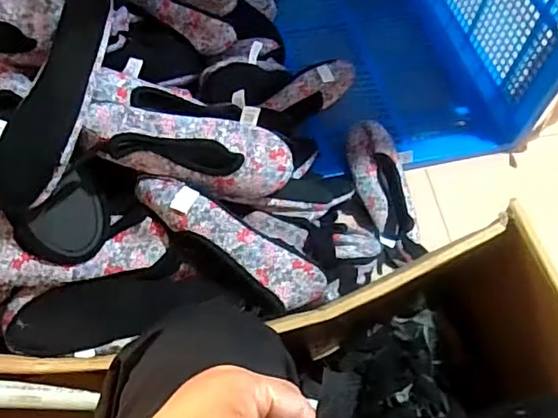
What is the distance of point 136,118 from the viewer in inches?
24.54

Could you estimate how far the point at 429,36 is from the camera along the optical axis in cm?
121.2

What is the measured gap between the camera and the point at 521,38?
98.1 cm

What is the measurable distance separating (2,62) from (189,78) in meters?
0.251

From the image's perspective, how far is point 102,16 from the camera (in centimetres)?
61.9

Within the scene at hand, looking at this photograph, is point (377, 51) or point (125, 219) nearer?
point (125, 219)

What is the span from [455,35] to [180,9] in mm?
620

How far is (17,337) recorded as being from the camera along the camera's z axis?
0.618m

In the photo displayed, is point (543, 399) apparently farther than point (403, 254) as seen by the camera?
No

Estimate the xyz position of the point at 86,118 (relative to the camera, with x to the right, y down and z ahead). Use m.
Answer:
(-0.206, -0.098, 0.598)

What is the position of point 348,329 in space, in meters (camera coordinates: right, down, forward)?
(0.100, 0.173, 0.800)

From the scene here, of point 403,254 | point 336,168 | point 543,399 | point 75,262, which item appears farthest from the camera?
point 336,168

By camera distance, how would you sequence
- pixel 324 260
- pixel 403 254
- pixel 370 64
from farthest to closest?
pixel 370 64 → pixel 403 254 → pixel 324 260

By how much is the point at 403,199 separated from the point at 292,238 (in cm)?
26.7

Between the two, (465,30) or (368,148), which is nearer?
(368,148)

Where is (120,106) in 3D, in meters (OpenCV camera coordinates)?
(-0.179, -0.115, 0.627)

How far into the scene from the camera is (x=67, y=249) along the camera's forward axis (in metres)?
0.628

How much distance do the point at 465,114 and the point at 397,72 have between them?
160 mm

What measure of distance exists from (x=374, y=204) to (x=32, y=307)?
543 millimetres

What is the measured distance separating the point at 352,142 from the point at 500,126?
1.039ft

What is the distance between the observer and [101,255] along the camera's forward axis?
2.147 ft

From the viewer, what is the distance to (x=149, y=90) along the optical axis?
681 millimetres

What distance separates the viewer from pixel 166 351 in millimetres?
405
